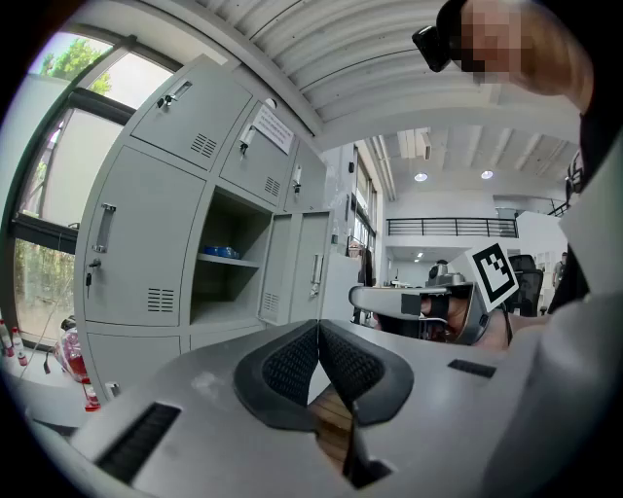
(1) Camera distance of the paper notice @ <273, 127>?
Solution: Close to 0.527 m.
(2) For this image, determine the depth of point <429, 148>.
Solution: Roughly 3.289 m from the viewpoint.
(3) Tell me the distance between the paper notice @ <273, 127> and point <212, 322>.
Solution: Roughly 0.791 m in a straight line.
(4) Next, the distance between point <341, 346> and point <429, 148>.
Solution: Best guess: 5.738 m.
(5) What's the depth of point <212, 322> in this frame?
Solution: Estimated at 0.381 m.
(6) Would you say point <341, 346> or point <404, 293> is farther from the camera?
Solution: Probably point <404, 293>.
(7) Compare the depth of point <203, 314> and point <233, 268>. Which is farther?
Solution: I'd go with point <233, 268>.
